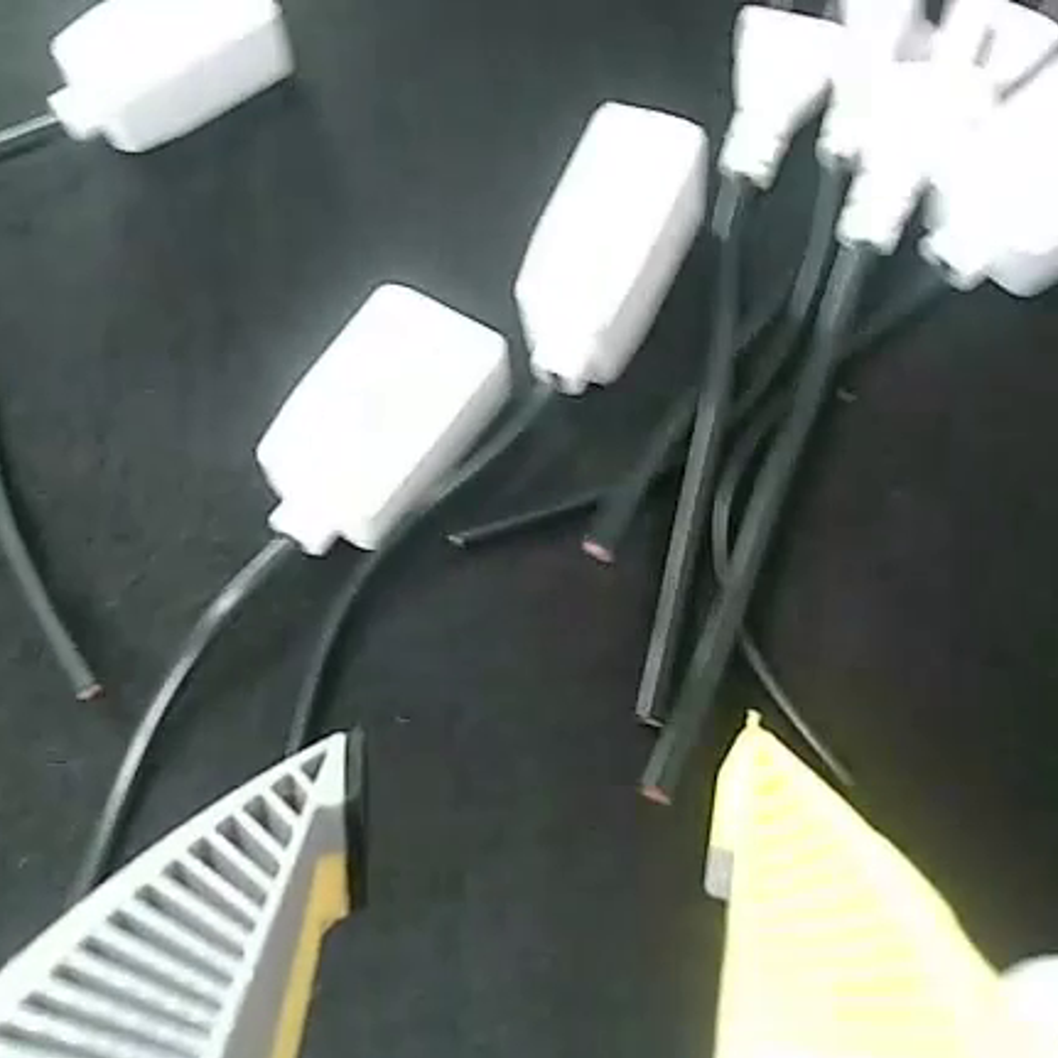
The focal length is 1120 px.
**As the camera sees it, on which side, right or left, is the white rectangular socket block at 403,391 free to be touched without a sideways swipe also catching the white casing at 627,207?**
left

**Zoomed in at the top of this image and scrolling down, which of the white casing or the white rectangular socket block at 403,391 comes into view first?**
the white casing

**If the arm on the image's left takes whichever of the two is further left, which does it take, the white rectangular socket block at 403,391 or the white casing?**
the white rectangular socket block

